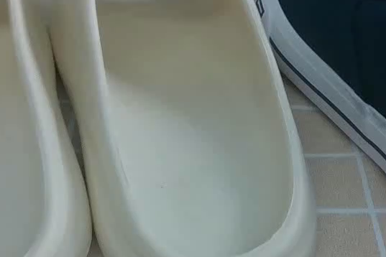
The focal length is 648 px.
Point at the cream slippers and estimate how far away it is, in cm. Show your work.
Position in the image: (189, 161)
Edge pixels: (81, 141), (285, 94)
Size in pixels = sqrt((285 - 81)^2 + (141 - 94)^2) = 209 px
Real size ≈ 12.3 cm
Depth = focal length * real size / size in pixels = 648 * 12.3 / 209 = 38.1 cm
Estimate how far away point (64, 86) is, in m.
0.39
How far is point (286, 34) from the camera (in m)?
0.45
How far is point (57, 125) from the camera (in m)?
0.36
